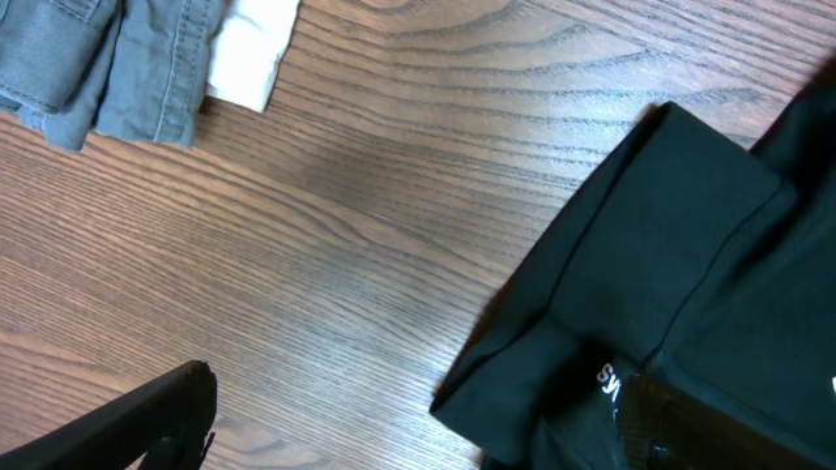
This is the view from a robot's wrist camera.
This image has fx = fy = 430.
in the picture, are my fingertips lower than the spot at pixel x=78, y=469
No
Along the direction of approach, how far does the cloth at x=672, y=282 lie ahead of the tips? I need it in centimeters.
Roughly 10.6 cm
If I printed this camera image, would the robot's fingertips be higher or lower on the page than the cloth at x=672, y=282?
Lower
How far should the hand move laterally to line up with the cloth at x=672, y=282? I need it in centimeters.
12.5 cm right
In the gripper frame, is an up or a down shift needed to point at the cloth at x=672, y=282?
Down
